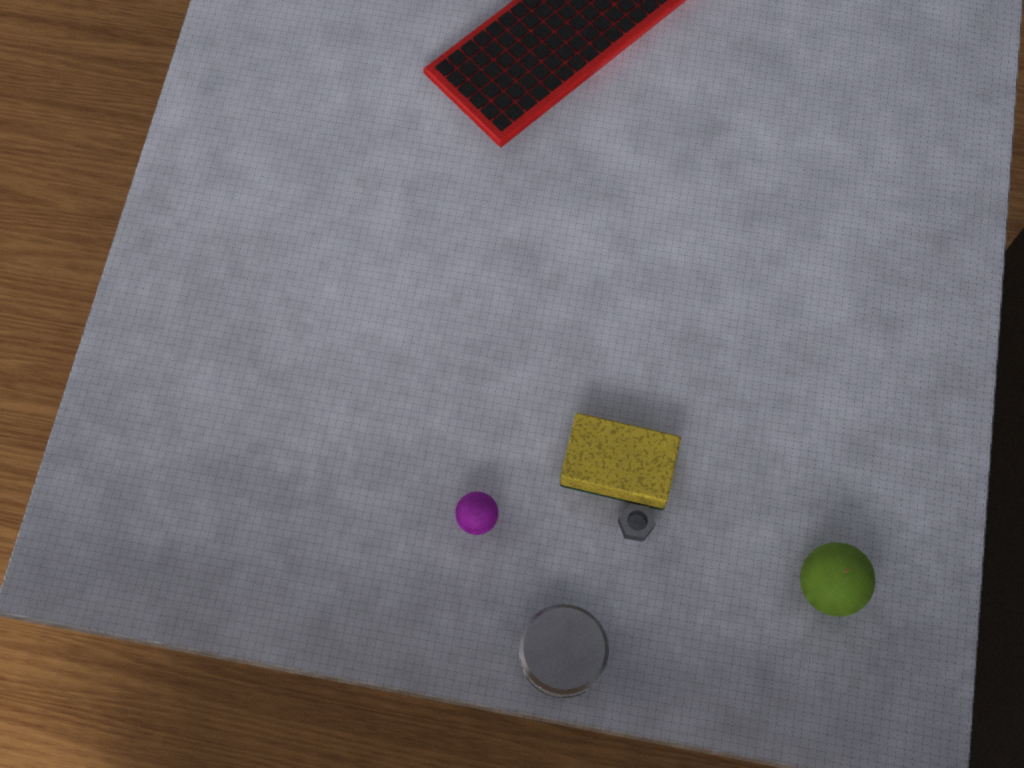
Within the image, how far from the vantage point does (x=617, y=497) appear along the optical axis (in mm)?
1369

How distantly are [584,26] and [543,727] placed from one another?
113.8 centimetres

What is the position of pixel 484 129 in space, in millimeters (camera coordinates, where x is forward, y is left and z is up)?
(1518, 30, 282)

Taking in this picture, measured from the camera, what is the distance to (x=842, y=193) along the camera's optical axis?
1.500m

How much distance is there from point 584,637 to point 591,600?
2.20 inches

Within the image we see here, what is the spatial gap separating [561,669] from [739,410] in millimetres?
331

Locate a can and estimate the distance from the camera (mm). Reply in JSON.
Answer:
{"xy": [563, 651], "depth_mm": 1291}

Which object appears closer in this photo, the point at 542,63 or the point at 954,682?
the point at 954,682

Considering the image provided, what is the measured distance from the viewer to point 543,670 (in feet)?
4.214

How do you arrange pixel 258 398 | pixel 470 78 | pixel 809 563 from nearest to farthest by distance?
pixel 809 563 < pixel 258 398 < pixel 470 78

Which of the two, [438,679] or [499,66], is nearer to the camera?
[438,679]

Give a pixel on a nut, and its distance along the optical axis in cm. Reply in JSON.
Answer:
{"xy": [642, 513], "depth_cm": 136.1}

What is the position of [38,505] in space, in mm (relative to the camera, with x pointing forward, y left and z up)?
(1376, 475, -122)

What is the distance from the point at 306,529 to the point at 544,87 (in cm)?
55.7

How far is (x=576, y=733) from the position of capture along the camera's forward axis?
7.141ft

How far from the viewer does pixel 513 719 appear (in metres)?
2.184

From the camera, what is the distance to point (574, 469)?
1.354 metres

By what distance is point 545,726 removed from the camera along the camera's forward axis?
85.84 inches

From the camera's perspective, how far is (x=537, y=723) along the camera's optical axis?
2182 millimetres
